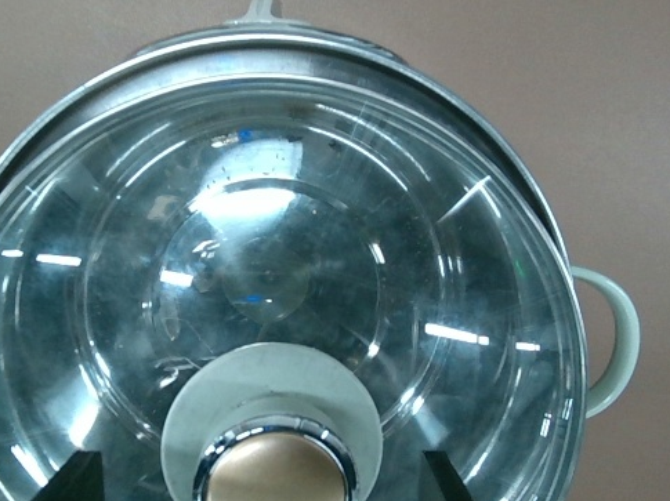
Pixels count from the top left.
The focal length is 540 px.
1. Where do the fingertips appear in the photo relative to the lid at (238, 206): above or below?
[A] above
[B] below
[B] below
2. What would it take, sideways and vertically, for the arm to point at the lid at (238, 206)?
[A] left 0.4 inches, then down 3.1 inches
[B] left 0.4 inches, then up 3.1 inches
[B] left 0.4 inches, then up 3.1 inches
